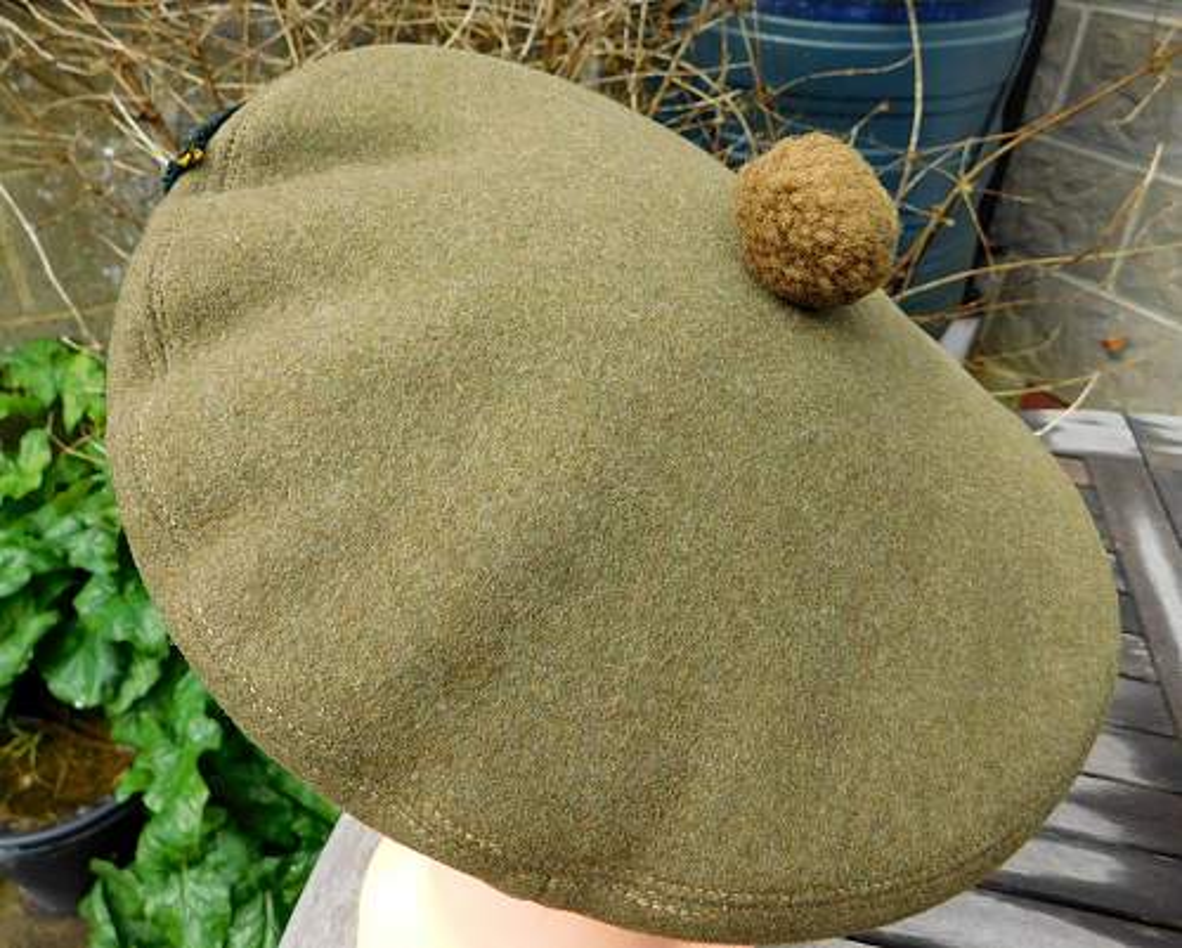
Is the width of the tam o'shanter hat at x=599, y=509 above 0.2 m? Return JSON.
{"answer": true}

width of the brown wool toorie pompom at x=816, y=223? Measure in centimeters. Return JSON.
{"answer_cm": 4.0}

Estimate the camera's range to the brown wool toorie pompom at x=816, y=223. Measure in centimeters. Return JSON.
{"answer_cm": 38.3}

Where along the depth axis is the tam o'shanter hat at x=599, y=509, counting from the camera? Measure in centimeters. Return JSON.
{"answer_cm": 36.4}

